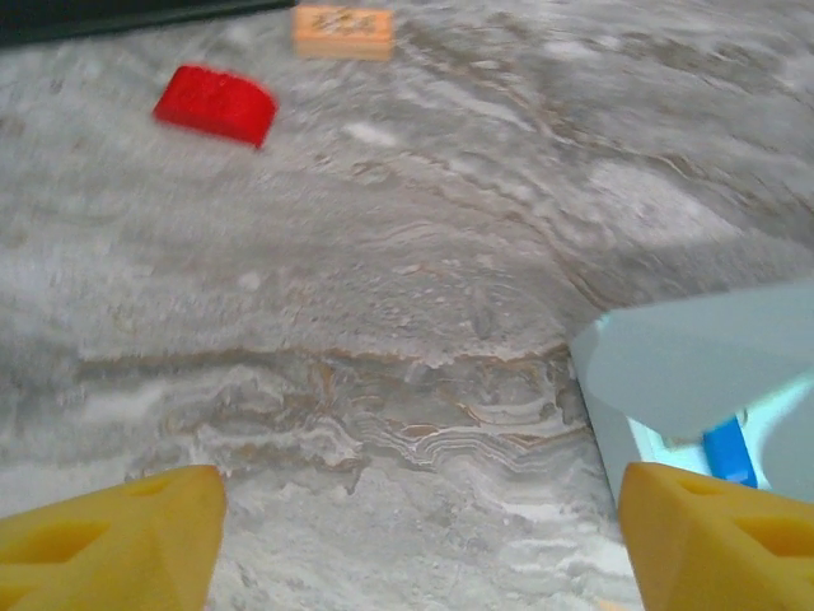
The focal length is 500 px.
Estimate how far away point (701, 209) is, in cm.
30.4
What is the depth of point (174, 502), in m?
0.08
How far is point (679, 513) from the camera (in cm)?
7.3
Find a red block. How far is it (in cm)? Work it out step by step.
Position in the image: (214, 103)
Edges: (166, 90), (274, 118)
Size in pixels = sqrt((274 - 166)**2 + (118 - 90)**2) = 112 px
Actual size ~ 5.9 cm
Distance from the camera = focal length * actual size / size in pixels = 500 * 5.9 / 112 = 26.3 cm
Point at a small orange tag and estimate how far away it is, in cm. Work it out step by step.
Position in the image: (341, 31)
Edges: (293, 30), (394, 35)
Size in pixels = sqrt((394 - 293)**2 + (35 - 30)**2) = 101 px
Actual size ~ 6.1 cm
Distance from the camera = focal length * actual size / size in pixels = 500 * 6.1 / 101 = 30.2 cm
